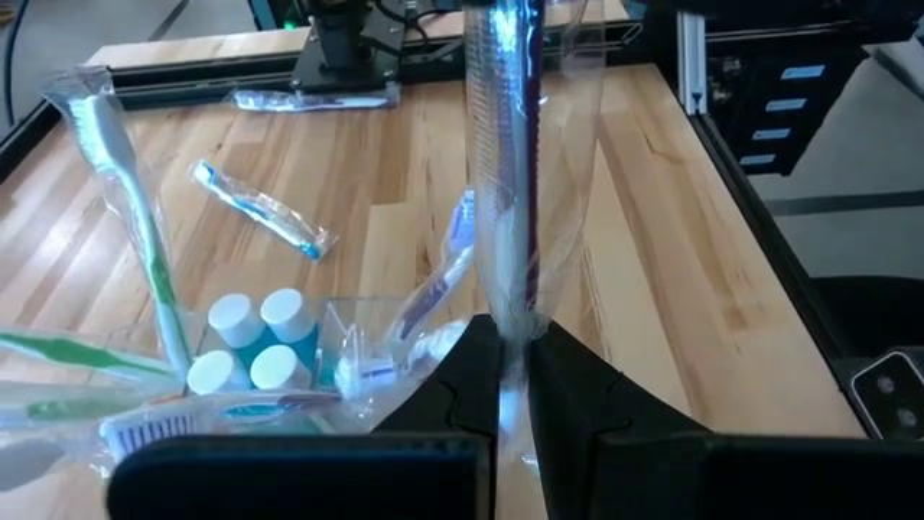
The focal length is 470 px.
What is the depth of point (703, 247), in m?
0.37
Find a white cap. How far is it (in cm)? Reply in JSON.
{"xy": [236, 322], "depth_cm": 24.2}
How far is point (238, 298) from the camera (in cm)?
25.4
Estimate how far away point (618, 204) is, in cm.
41.0
